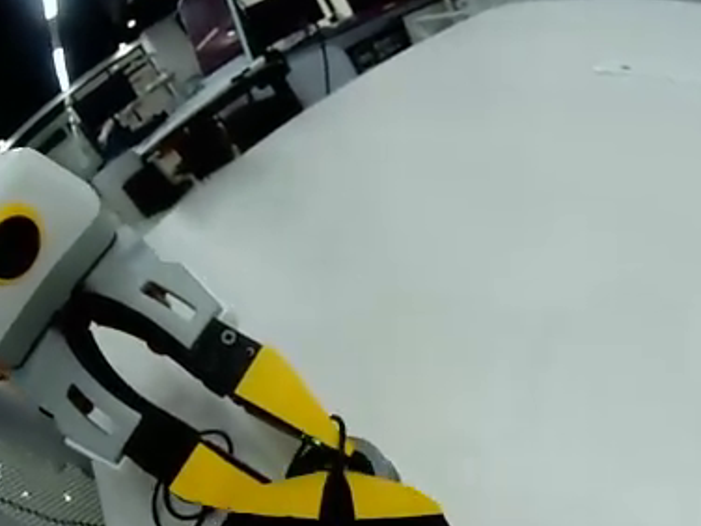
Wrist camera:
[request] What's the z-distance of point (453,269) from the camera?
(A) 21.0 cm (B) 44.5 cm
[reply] (A) 21.0 cm
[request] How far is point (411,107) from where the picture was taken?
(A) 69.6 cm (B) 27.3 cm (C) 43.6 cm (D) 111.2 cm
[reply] (C) 43.6 cm
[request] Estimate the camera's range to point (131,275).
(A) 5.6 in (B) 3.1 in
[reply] (A) 5.6 in
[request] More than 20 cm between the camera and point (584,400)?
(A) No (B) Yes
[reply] (A) No
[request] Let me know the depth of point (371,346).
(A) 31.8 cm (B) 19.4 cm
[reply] (B) 19.4 cm
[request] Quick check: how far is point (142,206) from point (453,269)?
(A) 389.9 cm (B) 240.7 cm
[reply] (A) 389.9 cm
